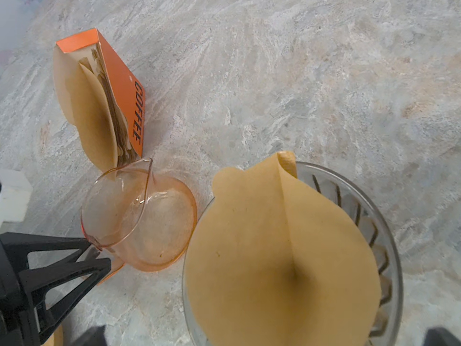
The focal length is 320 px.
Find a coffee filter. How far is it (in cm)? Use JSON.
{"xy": [279, 283], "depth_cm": 21.2}
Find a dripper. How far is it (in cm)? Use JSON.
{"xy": [385, 232], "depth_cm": 15.1}
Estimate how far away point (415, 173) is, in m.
0.325
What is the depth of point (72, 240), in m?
0.321
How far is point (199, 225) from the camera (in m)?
0.169
